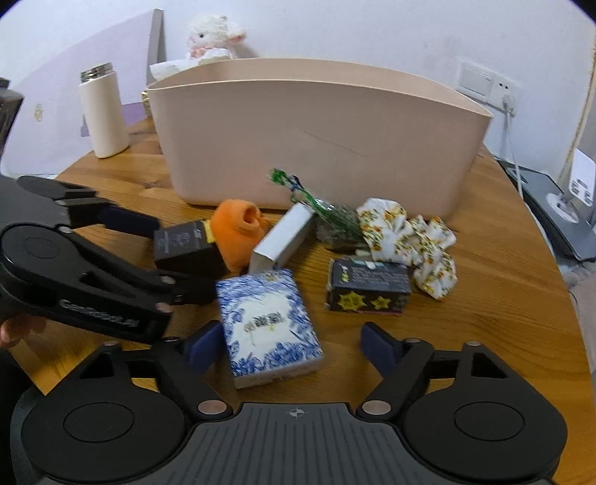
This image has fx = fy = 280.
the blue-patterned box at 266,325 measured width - 46 mm.
